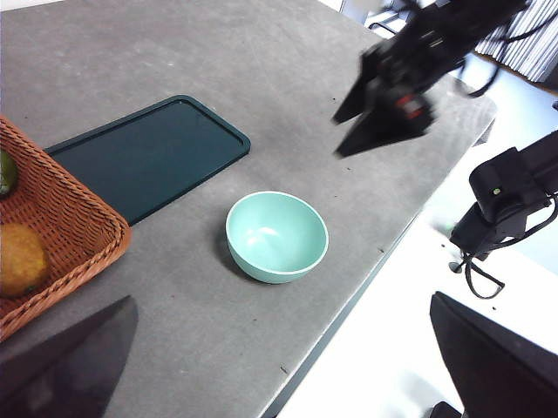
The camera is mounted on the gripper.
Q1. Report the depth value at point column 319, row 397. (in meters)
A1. Around 0.395 m.

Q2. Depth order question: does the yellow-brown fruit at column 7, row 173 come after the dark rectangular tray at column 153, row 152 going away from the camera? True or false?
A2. False.

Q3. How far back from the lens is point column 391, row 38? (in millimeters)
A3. Around 398 mm.

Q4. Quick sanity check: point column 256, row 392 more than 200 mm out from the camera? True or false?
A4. True.

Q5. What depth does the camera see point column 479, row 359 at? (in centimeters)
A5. Around 9.5 cm.

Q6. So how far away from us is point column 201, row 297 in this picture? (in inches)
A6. Around 17.2 in.

